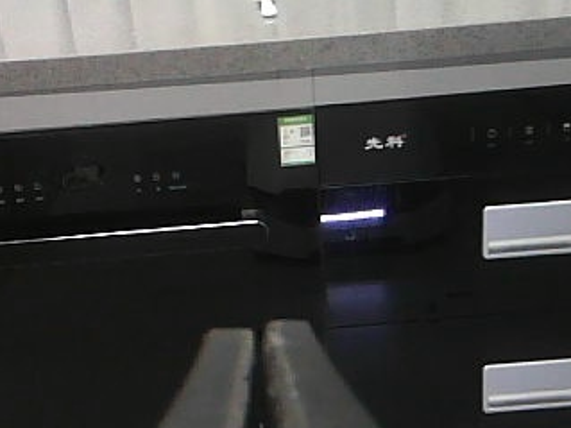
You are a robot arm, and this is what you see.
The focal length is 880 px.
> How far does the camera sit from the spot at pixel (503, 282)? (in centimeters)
Around 115.9 cm.
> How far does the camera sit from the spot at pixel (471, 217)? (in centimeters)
Around 112.6 cm.
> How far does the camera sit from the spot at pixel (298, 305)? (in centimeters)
Around 115.7 cm.
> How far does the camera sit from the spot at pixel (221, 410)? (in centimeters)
Around 9.1 cm.
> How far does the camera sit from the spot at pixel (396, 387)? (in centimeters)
Around 121.6 cm.
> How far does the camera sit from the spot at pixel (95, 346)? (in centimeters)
Around 115.7 cm.
